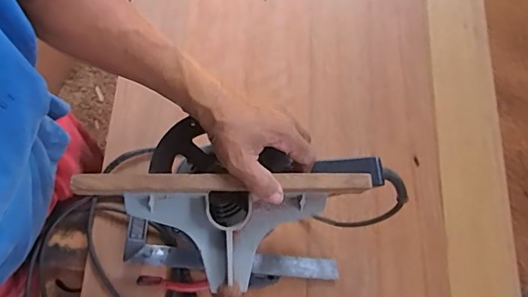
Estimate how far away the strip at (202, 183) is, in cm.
48.2
